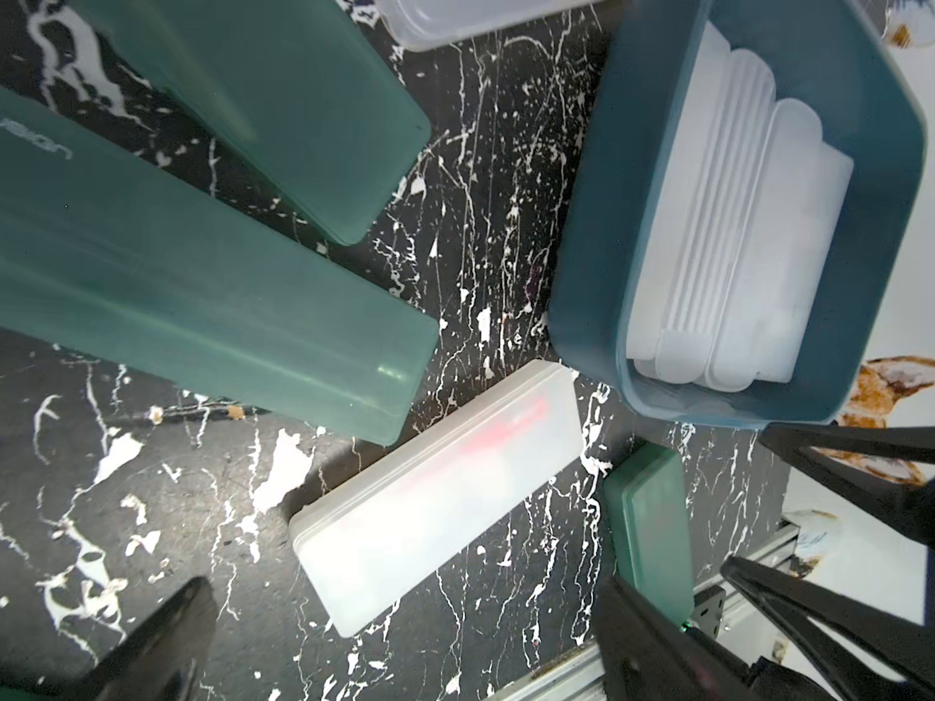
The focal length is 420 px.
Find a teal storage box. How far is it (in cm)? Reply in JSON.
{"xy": [35, 231], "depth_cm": 13.7}
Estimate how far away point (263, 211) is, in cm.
19.2
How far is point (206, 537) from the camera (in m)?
0.208
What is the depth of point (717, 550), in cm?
48.1
